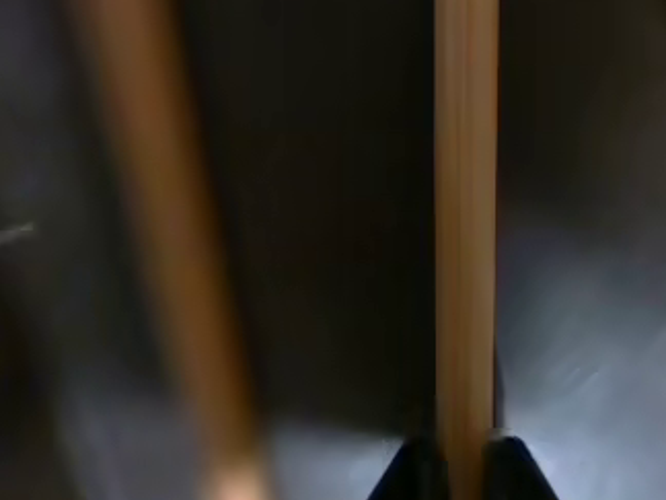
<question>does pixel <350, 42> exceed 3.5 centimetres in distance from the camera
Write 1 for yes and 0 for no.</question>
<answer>1</answer>
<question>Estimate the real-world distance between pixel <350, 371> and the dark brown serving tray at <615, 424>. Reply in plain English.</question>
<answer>About 4.0 centimetres, straight-line.</answer>
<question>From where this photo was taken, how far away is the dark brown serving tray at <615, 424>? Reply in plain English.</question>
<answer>9.3 centimetres, roughly.</answer>
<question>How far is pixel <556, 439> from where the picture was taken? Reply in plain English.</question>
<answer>9.4 centimetres or so.</answer>
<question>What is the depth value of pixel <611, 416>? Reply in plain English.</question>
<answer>Maybe 9.2 centimetres.</answer>
